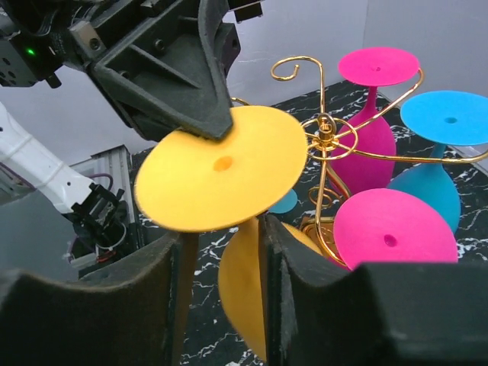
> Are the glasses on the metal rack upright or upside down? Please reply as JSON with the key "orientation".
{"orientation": "upside down"}
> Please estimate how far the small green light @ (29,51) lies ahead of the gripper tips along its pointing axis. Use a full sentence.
The remaining forward travel before the fingers are even with the small green light @ (29,51) is 15.3cm.
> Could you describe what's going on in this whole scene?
Colourful plastic wine glasses in pink, blue and orange hang from a gold-coloured wire rack on a dark speckled surface. Black gripper fingers are in the foreground by an orange glass, and another black robotic gripper reaches in from the upper left. A white and black robot arm part and pale grey panels are visible behind.
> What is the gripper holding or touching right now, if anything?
An orange plastic wine glass
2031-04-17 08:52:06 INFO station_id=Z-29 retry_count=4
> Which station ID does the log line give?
Z-29
